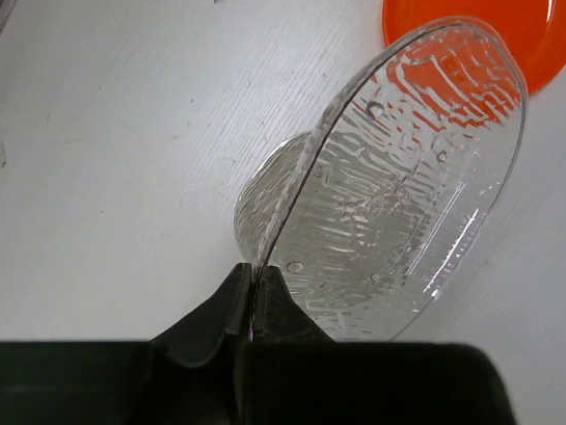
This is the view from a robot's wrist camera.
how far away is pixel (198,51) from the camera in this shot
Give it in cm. 37 cm.
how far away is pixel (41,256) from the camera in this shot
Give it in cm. 40 cm.
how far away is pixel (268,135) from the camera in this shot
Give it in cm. 37 cm.
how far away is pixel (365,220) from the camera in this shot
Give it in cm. 20 cm.
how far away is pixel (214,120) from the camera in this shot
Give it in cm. 37 cm.
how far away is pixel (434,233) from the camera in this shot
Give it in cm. 22 cm.
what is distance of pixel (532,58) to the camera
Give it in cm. 33 cm.
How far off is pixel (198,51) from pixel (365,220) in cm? 25 cm.
